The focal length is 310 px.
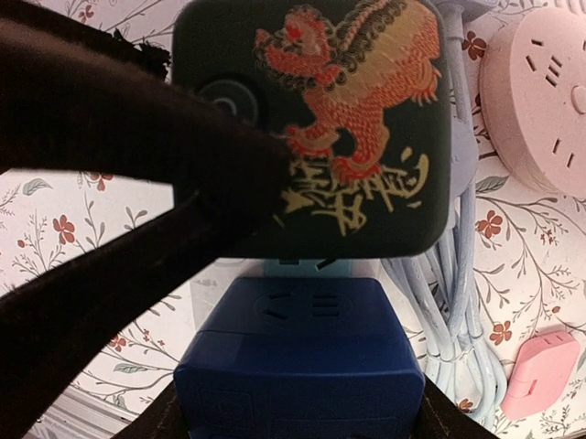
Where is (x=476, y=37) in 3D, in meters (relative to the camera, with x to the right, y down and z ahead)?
(0.097, -0.096, 0.127)

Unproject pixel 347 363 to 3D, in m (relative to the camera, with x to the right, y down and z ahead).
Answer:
(0.012, 0.033, 0.065)

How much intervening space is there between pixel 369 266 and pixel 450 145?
74 millimetres

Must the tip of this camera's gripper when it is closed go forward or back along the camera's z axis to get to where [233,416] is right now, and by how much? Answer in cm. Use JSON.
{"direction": "back", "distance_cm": 3.0}

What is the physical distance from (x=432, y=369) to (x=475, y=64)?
0.164 m

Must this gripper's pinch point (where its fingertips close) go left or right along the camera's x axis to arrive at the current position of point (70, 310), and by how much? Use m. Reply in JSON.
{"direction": "left", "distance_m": 0.031}

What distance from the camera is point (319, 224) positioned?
0.187 feet

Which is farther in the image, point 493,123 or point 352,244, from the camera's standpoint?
point 493,123

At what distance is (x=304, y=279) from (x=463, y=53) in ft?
0.451

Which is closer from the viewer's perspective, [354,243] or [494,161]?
[354,243]

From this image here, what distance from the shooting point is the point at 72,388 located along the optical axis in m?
0.182

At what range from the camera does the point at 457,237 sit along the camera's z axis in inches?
4.93

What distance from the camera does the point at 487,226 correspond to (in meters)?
0.146

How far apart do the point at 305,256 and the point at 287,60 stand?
3.7 centimetres

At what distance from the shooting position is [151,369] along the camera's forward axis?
0.170 m

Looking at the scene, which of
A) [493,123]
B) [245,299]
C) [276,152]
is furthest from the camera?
[493,123]

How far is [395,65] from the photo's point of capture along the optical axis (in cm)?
5.0

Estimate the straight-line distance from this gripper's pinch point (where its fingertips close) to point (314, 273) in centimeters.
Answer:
4.0

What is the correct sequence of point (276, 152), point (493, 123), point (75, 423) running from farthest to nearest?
point (75, 423) > point (493, 123) > point (276, 152)

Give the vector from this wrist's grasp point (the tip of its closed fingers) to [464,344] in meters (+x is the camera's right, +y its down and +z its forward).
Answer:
(0.087, 0.013, 0.043)

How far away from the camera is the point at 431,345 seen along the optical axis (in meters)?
0.138

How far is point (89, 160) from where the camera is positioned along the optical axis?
0.99 inches

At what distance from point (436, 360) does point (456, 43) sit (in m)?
0.158

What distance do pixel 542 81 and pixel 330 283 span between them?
0.134 metres

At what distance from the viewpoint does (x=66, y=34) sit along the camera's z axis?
0.063 metres

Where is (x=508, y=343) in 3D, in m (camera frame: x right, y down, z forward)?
(0.139, 0.081, 0.159)

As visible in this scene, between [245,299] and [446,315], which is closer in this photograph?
[245,299]
